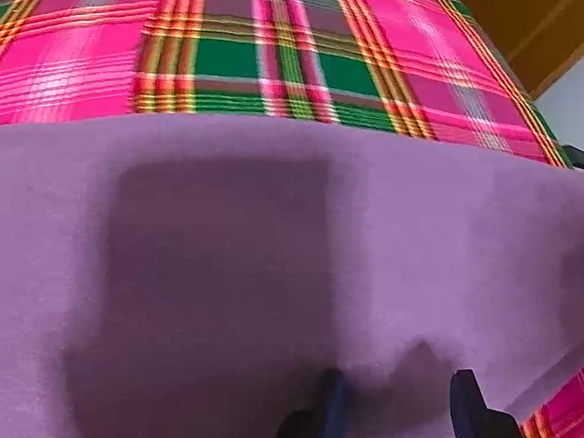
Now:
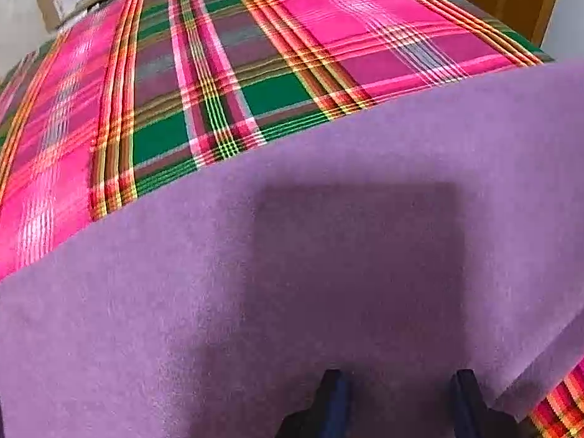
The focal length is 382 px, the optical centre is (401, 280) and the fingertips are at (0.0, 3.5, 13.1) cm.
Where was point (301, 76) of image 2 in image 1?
[371, 69]
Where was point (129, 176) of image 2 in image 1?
[186, 81]
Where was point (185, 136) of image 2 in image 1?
[256, 71]
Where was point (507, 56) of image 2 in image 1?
[533, 133]
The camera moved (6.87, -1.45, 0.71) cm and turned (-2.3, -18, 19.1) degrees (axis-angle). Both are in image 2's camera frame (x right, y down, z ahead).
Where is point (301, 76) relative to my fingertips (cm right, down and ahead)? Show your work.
Match in image 1: (371, 69)
Lens distortion: significant, but it mostly cancels in the depth
With the camera's turn undone = (371, 69) rotated by (2.3, 18, -19.1) degrees = (419, 52)
Shift in x = 419 - 301 = 118 px
Pixels from centre = 419 - 401 = 18 px
Depth = (focal length * move right - pixels from centre * move ahead) / shift = (382 * 6.87 - 18 * 0.71) / 118 = (2624.34 - 12.78) / 118 = 2611.56 / 118 = 22.1 cm
Right of the camera ≈ -6.6 cm
Down from the camera ≈ -13.6 cm
From the fingertips = (right, down, depth) - fingertips = (-6.6, -13.6, 22.1) - (0.0, 3.5, 13.1) = (-6.6, -17.1, 9.0) cm
Is that point where the fingertips would close? no
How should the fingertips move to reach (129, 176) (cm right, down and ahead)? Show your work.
Match in image 1: (186, 81)
Lens distortion: too large to triangulate
Depth by eye ≈ 16.8 cm
Right of the camera ≈ -15.2 cm
Down from the camera ≈ -5.8 cm
From the fingertips = (right, down, depth) - fingertips = (-15.2, -5.8, 16.8) - (0.0, 3.5, 13.1) = (-15.2, -9.3, 3.7) cm
Is that point where the fingertips would close? no
